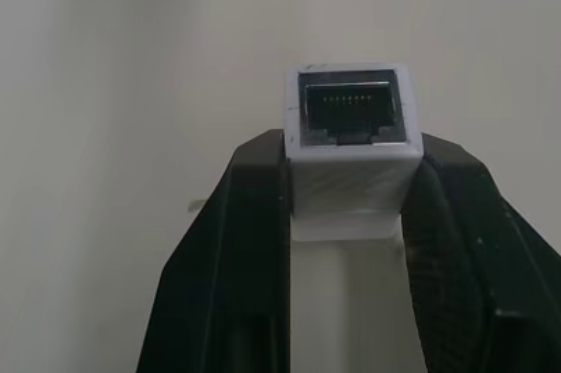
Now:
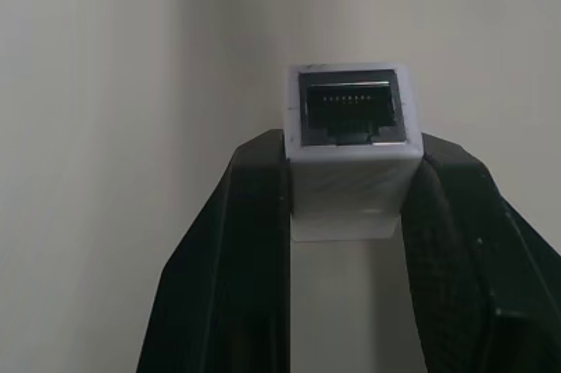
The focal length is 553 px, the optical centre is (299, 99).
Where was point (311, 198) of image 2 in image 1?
on the gripper
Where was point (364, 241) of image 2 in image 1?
moved
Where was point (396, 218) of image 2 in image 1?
on the gripper
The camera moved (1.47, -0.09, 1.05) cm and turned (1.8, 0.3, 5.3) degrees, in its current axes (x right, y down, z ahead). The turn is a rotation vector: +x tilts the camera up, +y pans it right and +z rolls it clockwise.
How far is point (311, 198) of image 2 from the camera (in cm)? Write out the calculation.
Same point in image 1: it moves with the camera, so can't triangulate
Depth by eye ~ 9.1 cm
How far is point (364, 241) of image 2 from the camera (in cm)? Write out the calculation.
Same point in image 1: it moved, so can't triangulate
Depth by eye ~ 10.2 cm
